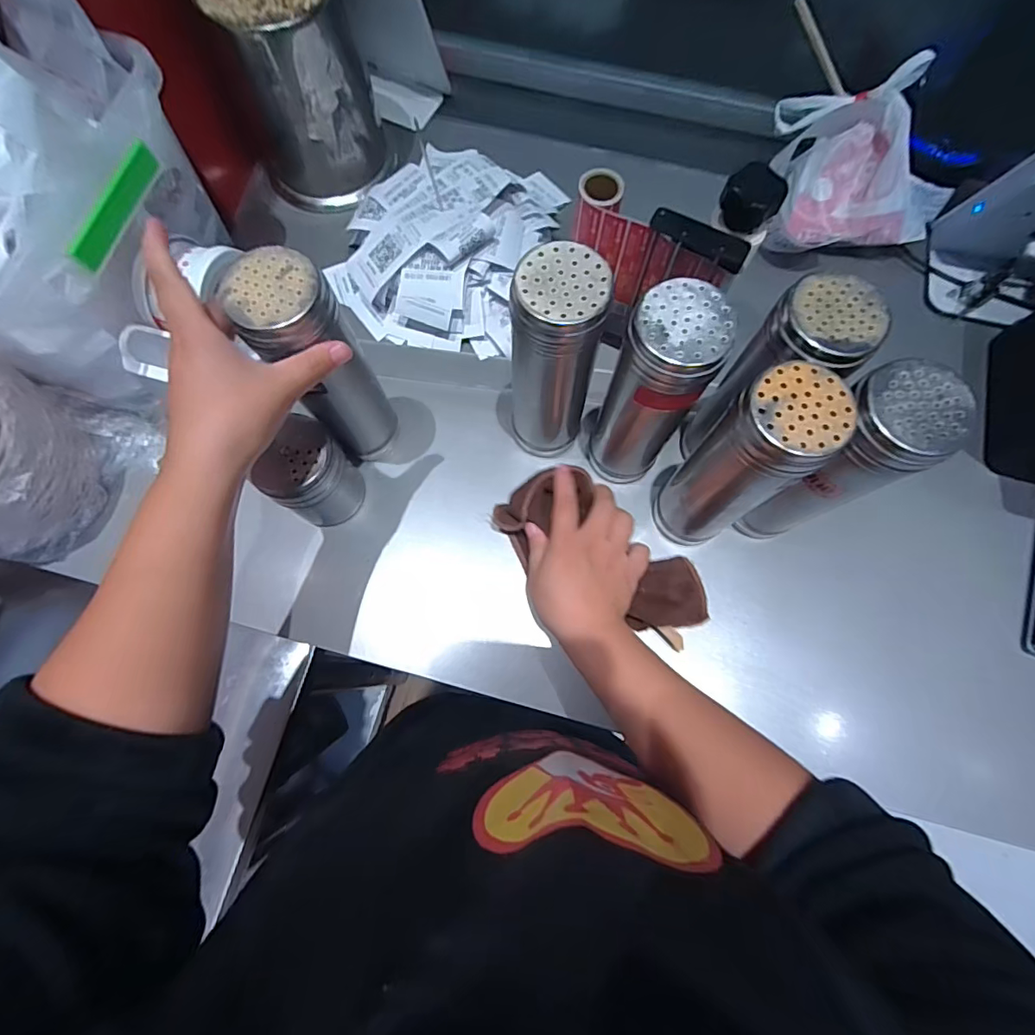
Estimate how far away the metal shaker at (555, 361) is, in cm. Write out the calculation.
Opposite edges: (560, 241), (560, 453)
Real size ≈ 16.8 cm
Size in pixels = 453 - 241 = 212 px
Focal length ≈ 510 px
Distance = focal length * real size / size in pixels = 510 * 16.8 / 212 = 40.4 cm
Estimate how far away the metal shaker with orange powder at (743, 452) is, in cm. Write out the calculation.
Opposite edges: (671, 541), (837, 375)
Real size ≈ 17.4 cm
Size in pixels = sqrt((837 - 671)^2 + (541 - 375)^2) = 235 px
Distance = focal length * real size / size in pixels = 510 * 17.4 / 235 = 37.8 cm
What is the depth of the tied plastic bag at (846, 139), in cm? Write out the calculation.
Opposite edges: (921, 51), (920, 240)
Real size ≈ 18.9 cm
Size in pixels = sqrt((921 - 920)^2 + (240 - 51)^2) = 189 px
Distance = focal length * real size / size in pixels = 510 * 18.9 / 189 = 51.0 cm
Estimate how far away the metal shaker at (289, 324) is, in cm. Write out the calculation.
Opposite edges: (235, 259), (397, 430)
Real size ≈ 18.0 cm
Size in pixels = sqrt((397 - 235)^2 + (430 - 259)^2) = 236 px
Distance = focal length * real size / size in pixels = 510 * 18.0 / 236 = 38.9 cm
